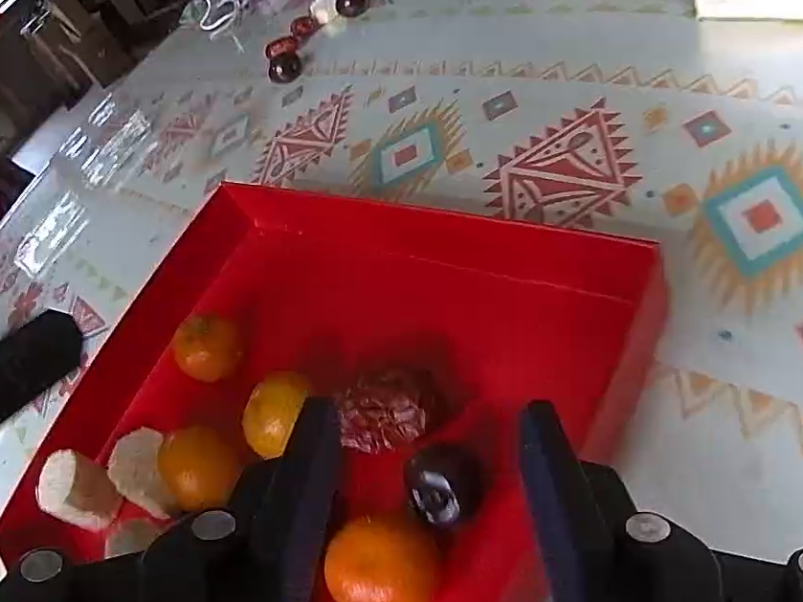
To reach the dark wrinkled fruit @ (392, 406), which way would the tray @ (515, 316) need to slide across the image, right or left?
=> left
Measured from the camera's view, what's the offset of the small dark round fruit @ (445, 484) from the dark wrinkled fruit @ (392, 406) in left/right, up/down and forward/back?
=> right by 16 millimetres, then down by 17 millimetres, then back by 26 millimetres
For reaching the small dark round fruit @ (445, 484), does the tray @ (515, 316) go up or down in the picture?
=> down
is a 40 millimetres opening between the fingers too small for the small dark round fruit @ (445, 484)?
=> no
